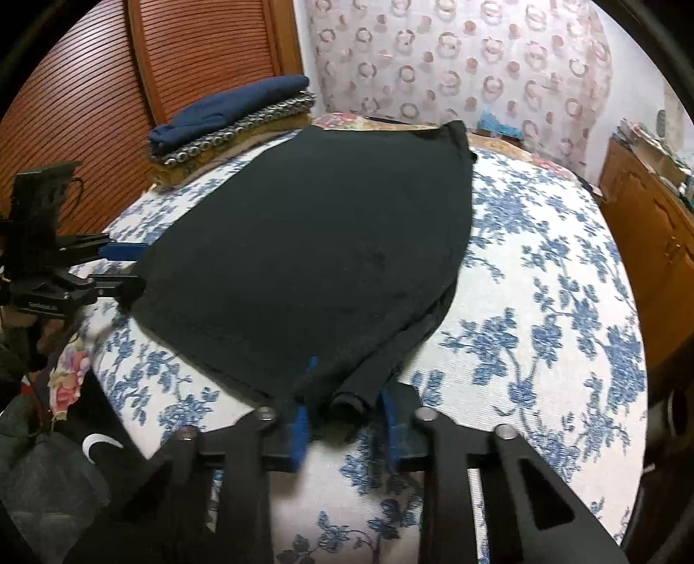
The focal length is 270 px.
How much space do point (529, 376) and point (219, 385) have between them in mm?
189

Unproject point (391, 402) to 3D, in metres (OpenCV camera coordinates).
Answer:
(0.017, 0.039, 0.093)

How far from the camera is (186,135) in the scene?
12.37 inches

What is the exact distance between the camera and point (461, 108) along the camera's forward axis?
1423 mm

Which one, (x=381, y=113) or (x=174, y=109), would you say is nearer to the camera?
(x=174, y=109)

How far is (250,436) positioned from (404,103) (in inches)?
86.57

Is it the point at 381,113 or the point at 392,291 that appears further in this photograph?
the point at 381,113

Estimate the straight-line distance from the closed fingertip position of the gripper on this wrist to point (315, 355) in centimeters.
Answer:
2.8

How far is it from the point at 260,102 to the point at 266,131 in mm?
61

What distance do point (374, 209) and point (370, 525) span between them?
21.8cm

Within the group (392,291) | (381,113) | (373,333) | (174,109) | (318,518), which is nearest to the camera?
(318,518)

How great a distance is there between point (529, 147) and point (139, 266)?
211.9 centimetres

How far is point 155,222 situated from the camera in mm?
294

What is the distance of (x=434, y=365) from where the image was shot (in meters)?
0.139

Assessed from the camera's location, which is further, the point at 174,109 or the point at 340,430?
the point at 174,109

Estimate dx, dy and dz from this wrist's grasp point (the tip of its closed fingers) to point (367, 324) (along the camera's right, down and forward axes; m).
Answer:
(0.012, -0.020, 0.029)

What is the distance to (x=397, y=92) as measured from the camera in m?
1.561

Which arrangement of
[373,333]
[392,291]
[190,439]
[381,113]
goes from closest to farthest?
[190,439] → [373,333] → [392,291] → [381,113]

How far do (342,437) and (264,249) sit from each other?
0.145 m

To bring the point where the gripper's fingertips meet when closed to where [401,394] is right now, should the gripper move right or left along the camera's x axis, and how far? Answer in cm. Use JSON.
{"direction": "right", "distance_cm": 2.1}

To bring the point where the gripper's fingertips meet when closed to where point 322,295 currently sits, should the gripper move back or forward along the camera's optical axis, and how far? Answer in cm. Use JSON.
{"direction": "forward", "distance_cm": 4.8}

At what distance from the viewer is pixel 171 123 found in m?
0.309

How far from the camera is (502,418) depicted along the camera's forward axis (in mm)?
114

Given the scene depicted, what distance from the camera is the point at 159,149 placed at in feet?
0.987

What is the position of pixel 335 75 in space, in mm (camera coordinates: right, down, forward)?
(-91, -1817, 1652)

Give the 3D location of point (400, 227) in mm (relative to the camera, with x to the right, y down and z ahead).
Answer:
(42, -53, 200)

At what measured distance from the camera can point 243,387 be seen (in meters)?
0.147
